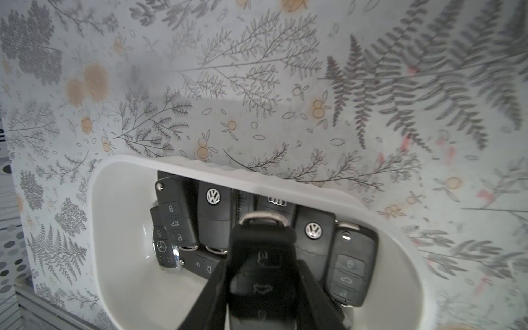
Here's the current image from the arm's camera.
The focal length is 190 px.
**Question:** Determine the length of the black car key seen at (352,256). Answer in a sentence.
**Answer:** In the real world, the longest dimension of the black car key seen at (352,256) is about 66 millimetres.

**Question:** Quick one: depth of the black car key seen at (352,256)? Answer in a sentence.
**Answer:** The depth of the black car key seen at (352,256) is 146 millimetres.

